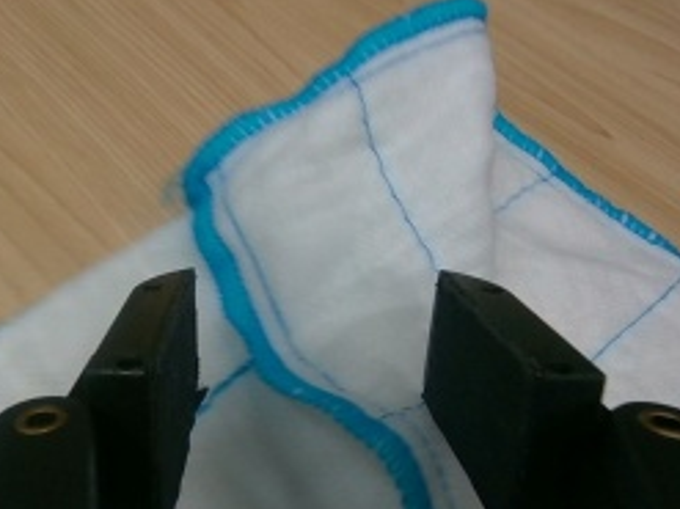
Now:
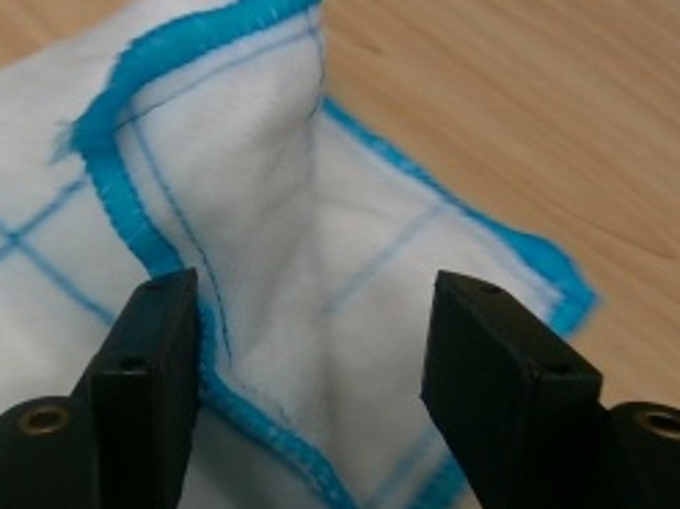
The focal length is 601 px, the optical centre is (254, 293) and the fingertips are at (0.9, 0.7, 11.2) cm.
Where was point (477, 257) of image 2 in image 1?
out of view
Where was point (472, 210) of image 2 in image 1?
out of view
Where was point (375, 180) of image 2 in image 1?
[627, 247]
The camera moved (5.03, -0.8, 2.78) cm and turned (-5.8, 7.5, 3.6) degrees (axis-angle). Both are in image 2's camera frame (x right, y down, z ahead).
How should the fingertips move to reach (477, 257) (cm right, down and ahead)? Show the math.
In image 1: out of view, so can't triangulate
Estimated depth ≈ 14.2 cm
Right of the camera = (x - centre x) × depth / focal length = (477 - 254) × 14.2 / 601 = 5.3 cm
Down from the camera = (y - centre y) × depth / focal length = (257 - 293) × 14.2 / 601 = -0.9 cm
Offset = (right, down, depth) - fingertips = (5.3, -0.9, 14.2) - (0.9, 0.7, 11.2) = (4.4, -1.6, 3.0) cm
Between the fingers? no
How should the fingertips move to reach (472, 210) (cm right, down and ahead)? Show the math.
In image 1: out of view, so can't triangulate
Estimated depth ≈ 15.2 cm
Right of the camera = (x - centre x) × depth / focal length = (472 - 254) × 15.2 / 601 = 5.5 cm
Down from the camera = (y - centre y) × depth / focal length = (210 - 293) × 15.2 / 601 = -2.1 cm
Offset = (right, down, depth) - fingertips = (5.5, -2.1, 15.2) - (0.9, 0.7, 11.2) = (4.6, -2.8, 4.0) cm
Between the fingers? no
